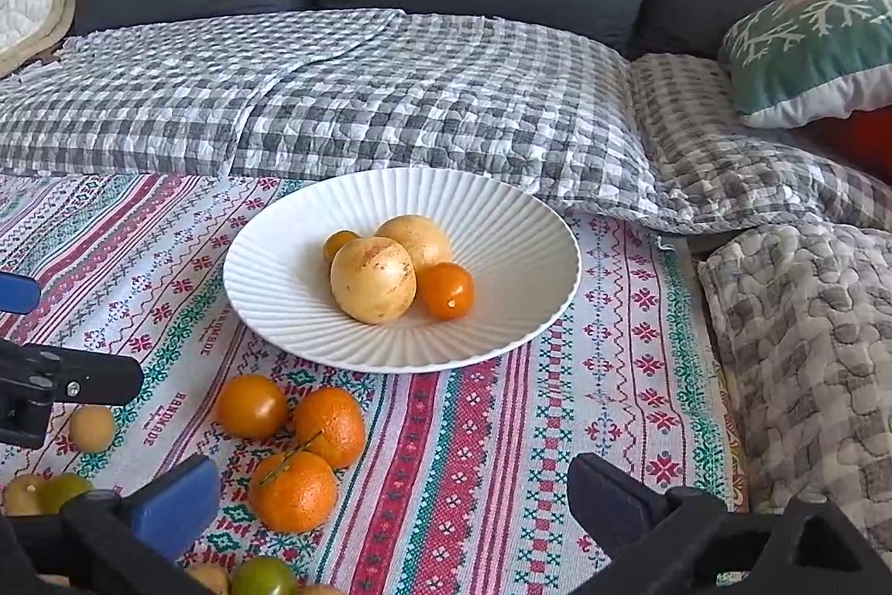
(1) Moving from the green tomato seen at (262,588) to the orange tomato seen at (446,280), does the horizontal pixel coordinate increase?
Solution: yes
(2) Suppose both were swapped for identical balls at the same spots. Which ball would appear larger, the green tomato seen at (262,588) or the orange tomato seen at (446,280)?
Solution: the green tomato
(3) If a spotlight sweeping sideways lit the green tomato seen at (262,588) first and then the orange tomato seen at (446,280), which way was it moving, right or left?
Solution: right
